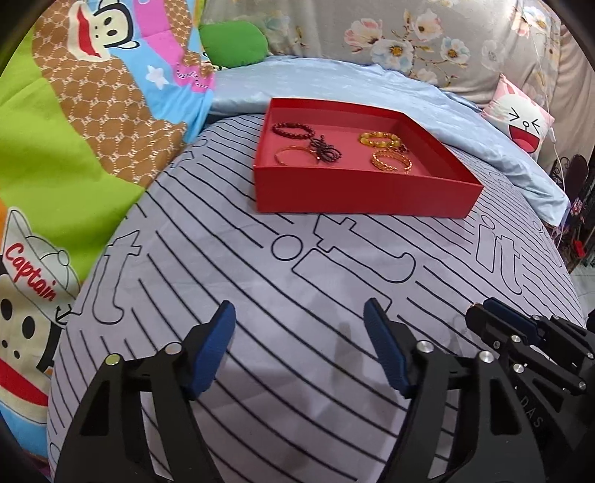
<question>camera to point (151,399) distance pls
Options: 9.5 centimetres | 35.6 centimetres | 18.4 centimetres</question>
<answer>9.5 centimetres</answer>
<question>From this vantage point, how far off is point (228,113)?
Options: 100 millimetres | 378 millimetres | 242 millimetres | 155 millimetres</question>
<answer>378 millimetres</answer>
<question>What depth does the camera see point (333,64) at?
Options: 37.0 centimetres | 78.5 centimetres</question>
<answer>78.5 centimetres</answer>
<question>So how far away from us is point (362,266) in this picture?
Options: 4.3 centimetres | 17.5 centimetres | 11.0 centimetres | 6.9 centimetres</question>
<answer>17.5 centimetres</answer>
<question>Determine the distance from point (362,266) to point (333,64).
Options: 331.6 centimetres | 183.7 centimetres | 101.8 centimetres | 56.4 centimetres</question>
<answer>101.8 centimetres</answer>
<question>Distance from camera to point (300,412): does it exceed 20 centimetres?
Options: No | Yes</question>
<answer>No</answer>
